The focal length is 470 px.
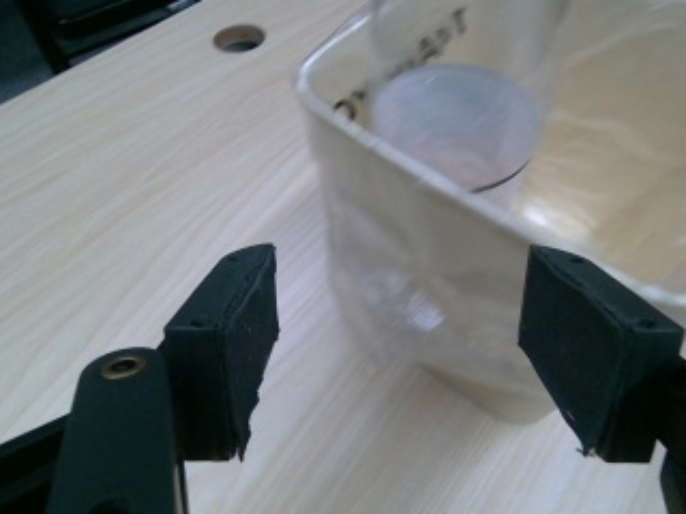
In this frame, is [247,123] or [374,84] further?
[247,123]

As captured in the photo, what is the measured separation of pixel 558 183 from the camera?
291mm

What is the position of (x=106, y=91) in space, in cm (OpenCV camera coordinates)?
(-20.2, -14.2, 40.4)

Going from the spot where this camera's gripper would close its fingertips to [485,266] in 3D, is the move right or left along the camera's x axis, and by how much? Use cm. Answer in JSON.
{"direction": "right", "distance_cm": 2.9}

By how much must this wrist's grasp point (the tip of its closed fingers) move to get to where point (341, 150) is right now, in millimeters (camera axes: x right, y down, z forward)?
(-15, -43, 45)

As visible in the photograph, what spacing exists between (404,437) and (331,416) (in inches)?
1.52

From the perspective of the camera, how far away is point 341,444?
232 millimetres

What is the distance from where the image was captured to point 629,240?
27.5cm

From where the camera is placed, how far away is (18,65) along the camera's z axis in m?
1.504

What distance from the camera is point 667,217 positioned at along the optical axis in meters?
0.244

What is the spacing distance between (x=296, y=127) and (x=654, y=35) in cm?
24.1

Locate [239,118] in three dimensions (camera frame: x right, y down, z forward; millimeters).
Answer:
(-83, -111, 377)

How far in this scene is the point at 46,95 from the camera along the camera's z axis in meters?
0.405

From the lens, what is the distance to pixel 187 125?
1.229 feet

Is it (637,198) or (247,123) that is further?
(247,123)

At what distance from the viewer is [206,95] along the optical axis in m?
0.395

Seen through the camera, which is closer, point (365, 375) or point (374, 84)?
point (374, 84)

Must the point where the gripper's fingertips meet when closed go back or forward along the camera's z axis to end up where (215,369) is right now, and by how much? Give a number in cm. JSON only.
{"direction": "back", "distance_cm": 4.0}

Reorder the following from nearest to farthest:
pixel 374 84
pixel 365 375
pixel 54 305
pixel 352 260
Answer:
pixel 352 260
pixel 374 84
pixel 365 375
pixel 54 305

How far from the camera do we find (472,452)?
227 millimetres

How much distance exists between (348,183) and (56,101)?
0.353m

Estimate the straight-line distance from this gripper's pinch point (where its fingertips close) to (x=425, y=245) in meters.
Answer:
0.042

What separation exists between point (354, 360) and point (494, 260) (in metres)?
0.139

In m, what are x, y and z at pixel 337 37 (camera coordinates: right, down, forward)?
(-0.002, -0.085, 0.181)

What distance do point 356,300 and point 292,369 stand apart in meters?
0.101

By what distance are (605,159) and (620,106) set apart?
0.033m

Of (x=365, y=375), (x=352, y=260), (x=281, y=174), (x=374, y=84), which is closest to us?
(x=352, y=260)
